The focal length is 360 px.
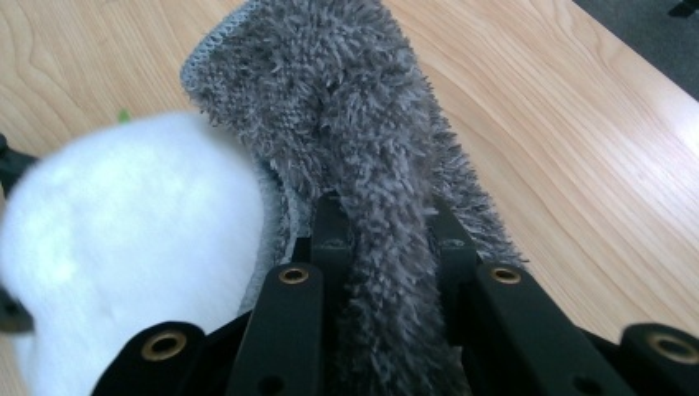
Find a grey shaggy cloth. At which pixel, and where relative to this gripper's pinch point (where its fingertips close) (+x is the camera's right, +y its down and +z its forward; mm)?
(363,149), offset (-5, -18, -24)

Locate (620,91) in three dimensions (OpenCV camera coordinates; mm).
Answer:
(185, -72, 241)

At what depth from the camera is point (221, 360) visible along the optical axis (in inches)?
2.49

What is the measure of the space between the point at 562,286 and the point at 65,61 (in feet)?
1.192

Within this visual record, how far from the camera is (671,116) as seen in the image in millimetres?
234

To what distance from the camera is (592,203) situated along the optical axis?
0.216 m

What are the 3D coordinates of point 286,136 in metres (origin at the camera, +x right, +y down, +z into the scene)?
(-0.018, -0.018, 0.103)

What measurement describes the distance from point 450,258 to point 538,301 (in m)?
0.018

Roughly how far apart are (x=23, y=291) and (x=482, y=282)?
5.23 inches

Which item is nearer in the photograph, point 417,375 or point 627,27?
point 417,375

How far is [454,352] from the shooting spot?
0.076 meters

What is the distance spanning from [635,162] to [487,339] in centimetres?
22.9

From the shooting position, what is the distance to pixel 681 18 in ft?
3.464

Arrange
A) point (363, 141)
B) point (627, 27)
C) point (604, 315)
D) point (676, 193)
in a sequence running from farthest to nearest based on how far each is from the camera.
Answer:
1. point (627, 27)
2. point (676, 193)
3. point (604, 315)
4. point (363, 141)

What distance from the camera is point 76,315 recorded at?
0.350 ft

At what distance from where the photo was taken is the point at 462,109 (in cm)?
23.9

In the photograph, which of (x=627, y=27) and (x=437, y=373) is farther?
(x=627, y=27)

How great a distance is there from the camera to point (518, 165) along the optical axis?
0.738 feet
